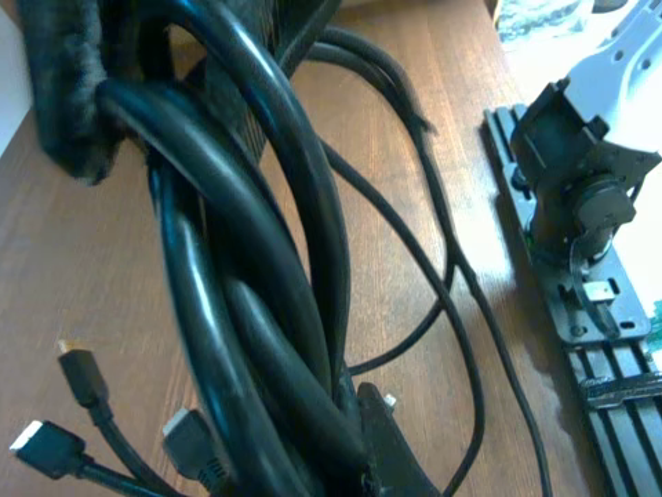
Camera distance of the mount seen at (582, 318)? Answer: 35.6 centimetres.
What's the camera's distance to the spot at (470, 79)? Answer: 59.8 centimetres.
What is the depth value of the spot at (415, 269)? Answer: 44.5 centimetres.
Under 11 centimetres from the camera, the spot at (113, 84)? Reply YES or NO. Answer: YES.
Compare the depth of the spot at (637, 164) and the spot at (164, 222); which is closer to the camera? Answer: The spot at (164, 222).
Guess how far the spot at (235, 327) is from the lens. Answer: 7.0 centimetres.
How much distance separates the camera from the spot at (225, 105)? Answer: 7.5 centimetres.
Between the mount seen at (582, 318) and the spot at (164, 222), how far is it? Answer: 37.1 centimetres.
